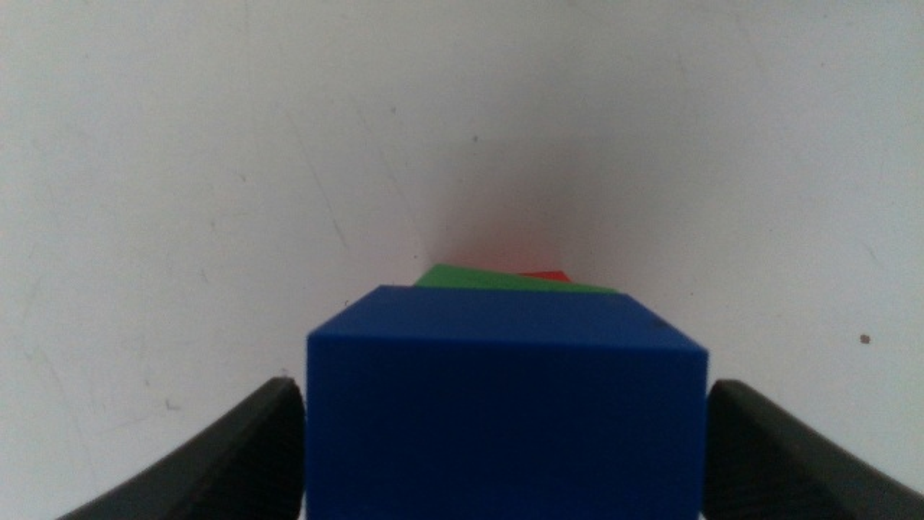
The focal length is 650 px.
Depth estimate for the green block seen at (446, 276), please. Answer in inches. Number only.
9.0

